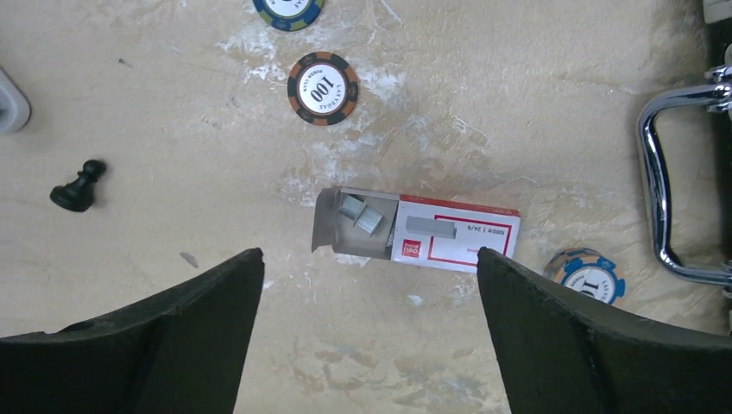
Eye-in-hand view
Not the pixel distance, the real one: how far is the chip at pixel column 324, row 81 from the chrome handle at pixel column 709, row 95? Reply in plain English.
It's about 18.5 cm.
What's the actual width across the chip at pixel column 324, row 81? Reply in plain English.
Approximately 3.9 cm.
